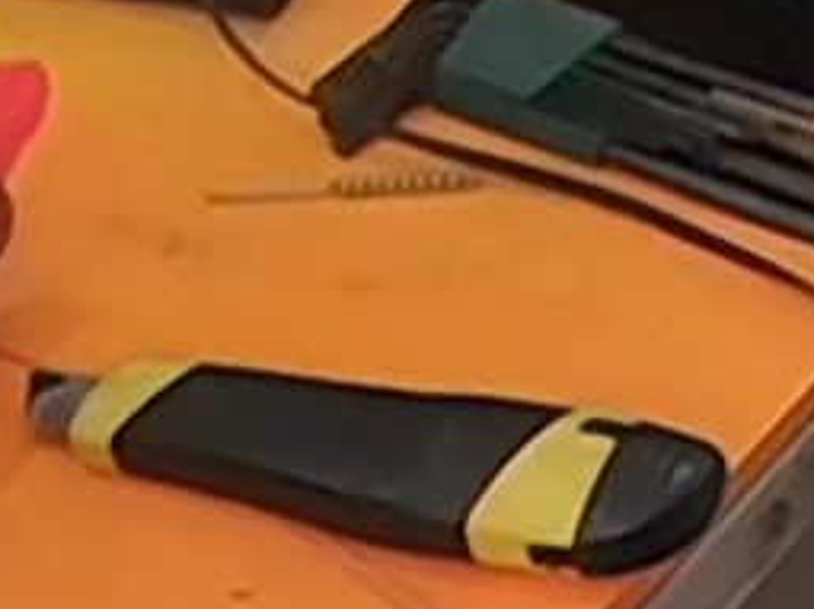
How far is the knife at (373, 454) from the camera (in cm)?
47.5
